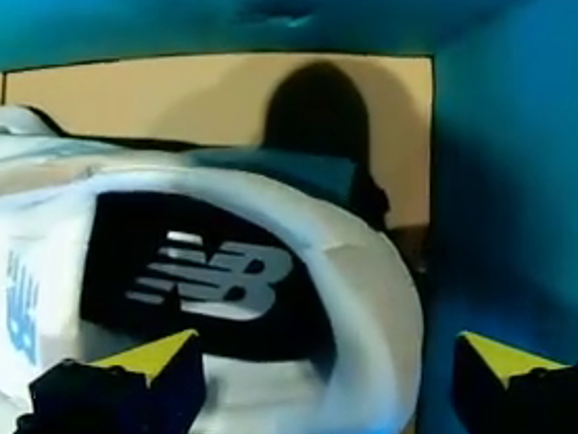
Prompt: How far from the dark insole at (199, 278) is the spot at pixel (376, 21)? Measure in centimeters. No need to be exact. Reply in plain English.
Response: The Euclidean distance from the spot at pixel (376, 21) to the dark insole at (199, 278) measures 11 cm.

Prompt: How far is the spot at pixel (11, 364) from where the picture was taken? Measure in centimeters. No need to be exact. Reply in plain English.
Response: The z-distance from the camera to the spot at pixel (11, 364) is 10 cm.

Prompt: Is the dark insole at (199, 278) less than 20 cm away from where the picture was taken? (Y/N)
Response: Y.

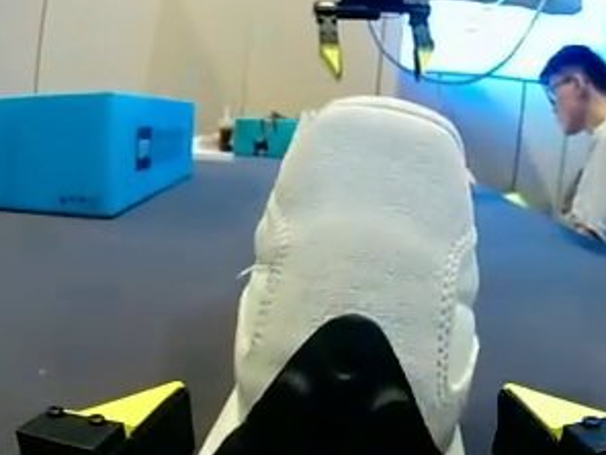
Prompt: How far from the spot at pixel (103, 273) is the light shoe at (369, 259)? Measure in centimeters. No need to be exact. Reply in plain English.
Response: The Euclidean distance from the light shoe at (369, 259) to the spot at pixel (103, 273) measures 27 cm.

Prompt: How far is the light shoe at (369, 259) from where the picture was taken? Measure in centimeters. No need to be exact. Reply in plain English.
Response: The z-distance from the camera to the light shoe at (369, 259) is 9 cm.

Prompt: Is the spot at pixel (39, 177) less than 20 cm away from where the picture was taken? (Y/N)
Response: N.

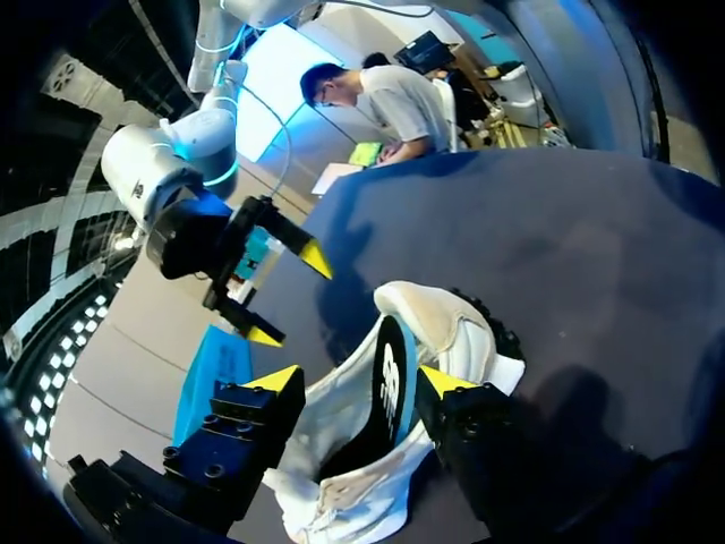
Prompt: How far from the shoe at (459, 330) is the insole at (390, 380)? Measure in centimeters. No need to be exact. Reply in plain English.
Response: The Euclidean distance from the insole at (390, 380) to the shoe at (459, 330) measures 5 cm.

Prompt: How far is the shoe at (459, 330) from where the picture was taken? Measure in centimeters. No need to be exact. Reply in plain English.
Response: The z-distance from the camera to the shoe at (459, 330) is 11 cm.

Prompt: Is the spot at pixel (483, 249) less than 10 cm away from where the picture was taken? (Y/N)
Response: N.

